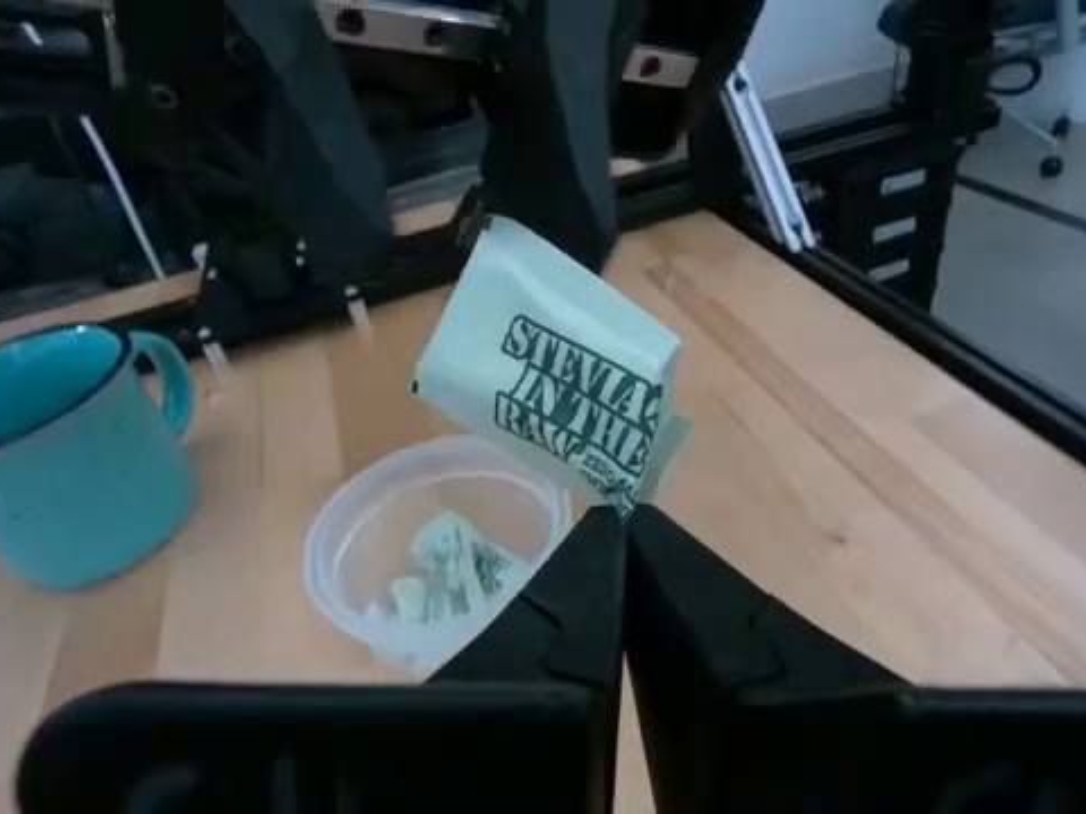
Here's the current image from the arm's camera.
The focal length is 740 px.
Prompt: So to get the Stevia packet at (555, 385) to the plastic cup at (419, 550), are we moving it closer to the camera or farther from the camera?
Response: farther

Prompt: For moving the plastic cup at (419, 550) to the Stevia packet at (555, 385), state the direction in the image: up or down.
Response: up

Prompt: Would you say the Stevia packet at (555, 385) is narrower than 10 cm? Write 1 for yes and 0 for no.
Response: 1

